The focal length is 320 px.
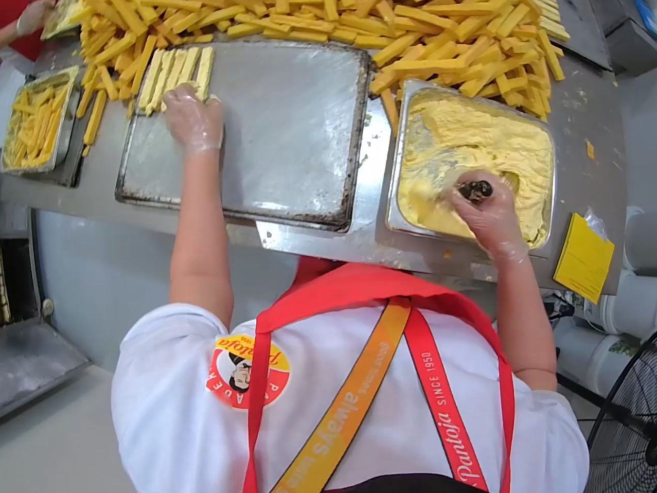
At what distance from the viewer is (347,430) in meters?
0.179

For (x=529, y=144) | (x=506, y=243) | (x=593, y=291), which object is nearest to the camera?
(x=506, y=243)

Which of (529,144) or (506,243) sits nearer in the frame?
(506,243)

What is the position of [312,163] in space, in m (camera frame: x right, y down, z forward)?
(-0.028, -0.140, 0.523)

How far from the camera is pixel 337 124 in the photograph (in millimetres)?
517

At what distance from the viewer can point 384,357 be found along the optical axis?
0.796 feet

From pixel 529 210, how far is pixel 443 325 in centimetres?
34.6

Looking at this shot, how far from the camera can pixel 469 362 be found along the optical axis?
246 millimetres

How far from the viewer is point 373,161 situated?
550mm

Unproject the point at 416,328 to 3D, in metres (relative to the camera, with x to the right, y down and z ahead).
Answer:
(0.080, 0.075, 0.273)

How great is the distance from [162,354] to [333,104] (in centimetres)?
48.1

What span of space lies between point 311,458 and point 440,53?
59.1cm

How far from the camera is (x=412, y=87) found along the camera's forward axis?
1.541 ft

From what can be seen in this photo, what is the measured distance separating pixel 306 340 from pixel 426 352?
0.102m

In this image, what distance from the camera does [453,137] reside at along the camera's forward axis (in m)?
0.513

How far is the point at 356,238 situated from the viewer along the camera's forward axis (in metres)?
0.559

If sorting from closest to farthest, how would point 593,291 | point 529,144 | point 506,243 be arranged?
point 506,243, point 529,144, point 593,291

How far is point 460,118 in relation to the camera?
49.5 cm

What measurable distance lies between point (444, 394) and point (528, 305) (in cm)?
21.3

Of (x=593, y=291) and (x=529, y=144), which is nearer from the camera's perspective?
(x=529, y=144)

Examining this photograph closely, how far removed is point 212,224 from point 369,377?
29.6cm

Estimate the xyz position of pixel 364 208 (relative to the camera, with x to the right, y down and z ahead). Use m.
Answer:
(0.063, -0.068, 0.554)
